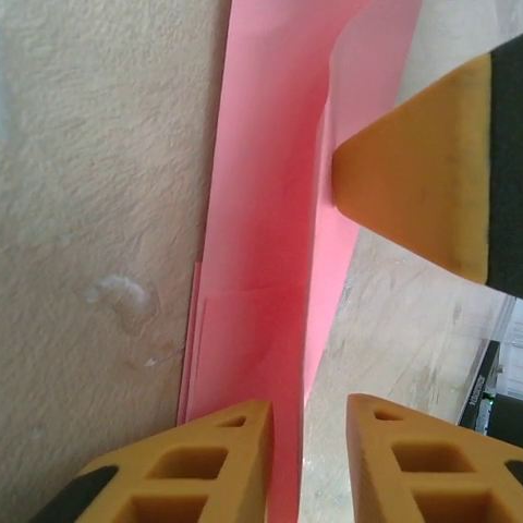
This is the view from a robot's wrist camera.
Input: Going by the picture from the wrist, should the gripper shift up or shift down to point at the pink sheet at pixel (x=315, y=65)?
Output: Up
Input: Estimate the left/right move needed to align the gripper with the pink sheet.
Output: Right by 2 mm
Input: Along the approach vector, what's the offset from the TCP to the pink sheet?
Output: Approx. 46 mm
